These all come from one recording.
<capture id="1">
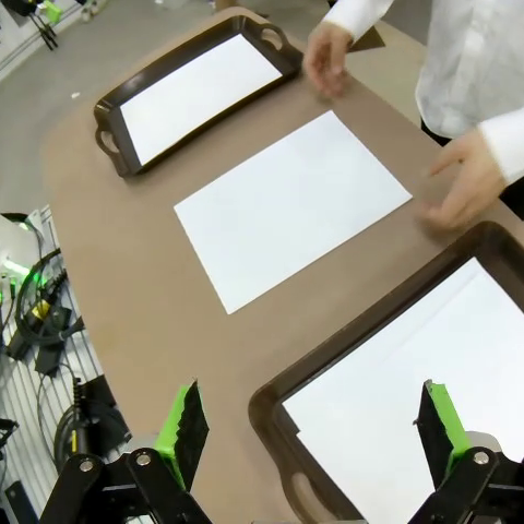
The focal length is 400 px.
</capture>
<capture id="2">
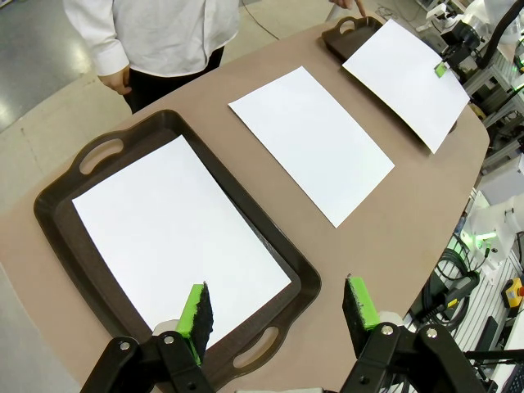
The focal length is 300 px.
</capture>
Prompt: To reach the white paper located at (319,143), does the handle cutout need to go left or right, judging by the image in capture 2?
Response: Right

